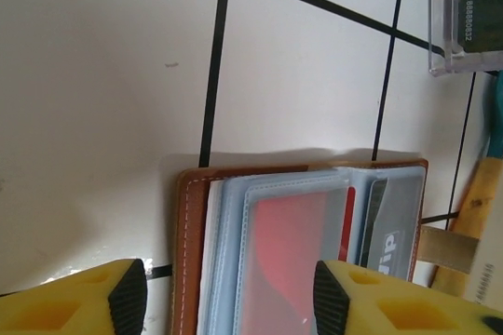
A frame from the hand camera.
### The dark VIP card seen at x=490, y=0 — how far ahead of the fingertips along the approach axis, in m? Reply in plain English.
Looks like 0.129 m.

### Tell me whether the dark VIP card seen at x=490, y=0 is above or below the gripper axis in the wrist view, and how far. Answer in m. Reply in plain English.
Shift 0.055 m up to line up.

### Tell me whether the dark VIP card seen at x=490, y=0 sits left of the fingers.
no

